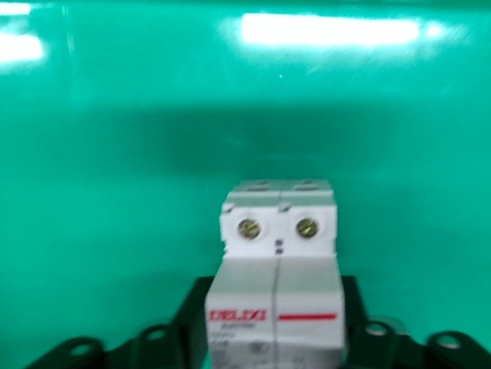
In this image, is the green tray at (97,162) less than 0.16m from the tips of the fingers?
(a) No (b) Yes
b

